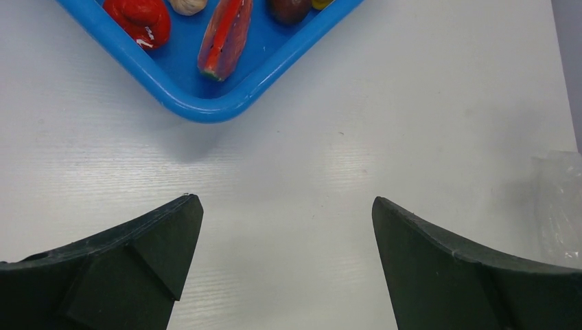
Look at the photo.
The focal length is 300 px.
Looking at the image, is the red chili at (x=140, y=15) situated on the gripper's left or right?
left
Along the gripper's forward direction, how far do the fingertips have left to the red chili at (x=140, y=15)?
roughly 19.0 cm
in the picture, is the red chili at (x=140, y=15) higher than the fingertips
yes
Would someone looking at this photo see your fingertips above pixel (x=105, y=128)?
no
